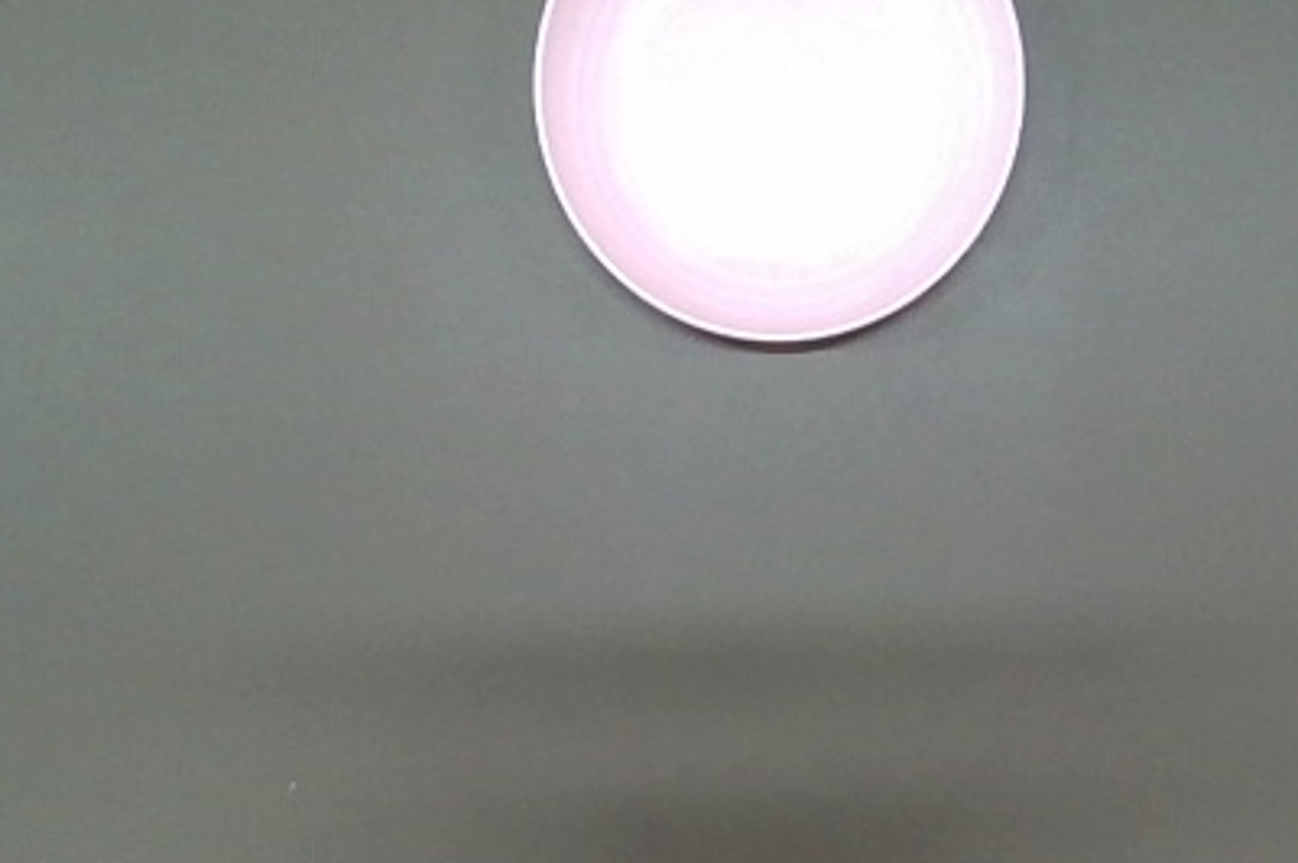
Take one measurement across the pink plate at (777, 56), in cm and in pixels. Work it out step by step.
True span: about 19.5 cm
Edge pixels: (537, 85), (1020, 85)
Apparent span = 1020 - 537 = 483 px
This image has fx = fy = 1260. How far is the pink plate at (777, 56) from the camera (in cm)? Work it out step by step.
Depth = focal length * true span / apparent span = 1260 * 19.5 / 483 = 50.9 cm
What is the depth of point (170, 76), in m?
0.528
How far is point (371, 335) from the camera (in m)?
0.544
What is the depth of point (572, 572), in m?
0.558
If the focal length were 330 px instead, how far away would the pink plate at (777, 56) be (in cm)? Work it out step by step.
Depth = focal length * true span / apparent span = 330 * 19.5 / 483 = 13.3 cm
